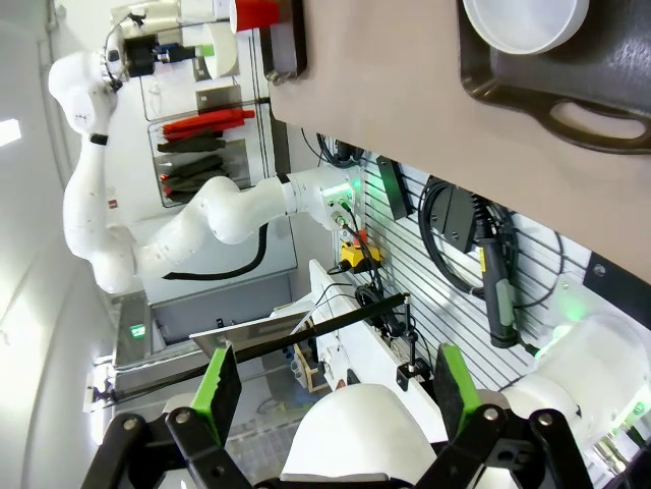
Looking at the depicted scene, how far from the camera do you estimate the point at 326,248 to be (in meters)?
3.643

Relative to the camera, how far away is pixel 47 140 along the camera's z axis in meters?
3.049

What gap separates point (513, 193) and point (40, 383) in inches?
116.82

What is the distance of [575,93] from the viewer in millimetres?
228

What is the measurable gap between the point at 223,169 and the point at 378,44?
399.3 cm

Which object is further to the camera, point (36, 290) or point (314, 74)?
point (36, 290)

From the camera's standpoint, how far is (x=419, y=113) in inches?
16.95

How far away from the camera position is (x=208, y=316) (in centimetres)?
468.6

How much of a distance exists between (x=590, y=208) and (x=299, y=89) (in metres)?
0.686

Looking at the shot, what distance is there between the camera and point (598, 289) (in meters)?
0.373

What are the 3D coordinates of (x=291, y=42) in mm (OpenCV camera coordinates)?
(-83, -447, 695)

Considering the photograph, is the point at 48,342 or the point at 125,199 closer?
the point at 48,342

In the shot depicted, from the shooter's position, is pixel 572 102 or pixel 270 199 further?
pixel 270 199

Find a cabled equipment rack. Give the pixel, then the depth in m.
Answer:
(455, 219), 0.621 m

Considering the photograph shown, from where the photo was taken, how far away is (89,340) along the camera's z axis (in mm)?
3061

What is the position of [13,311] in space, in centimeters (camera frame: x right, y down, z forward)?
(-226.5, 41.5, 191.5)

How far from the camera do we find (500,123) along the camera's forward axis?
0.316 m

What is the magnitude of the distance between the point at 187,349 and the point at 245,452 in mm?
1584
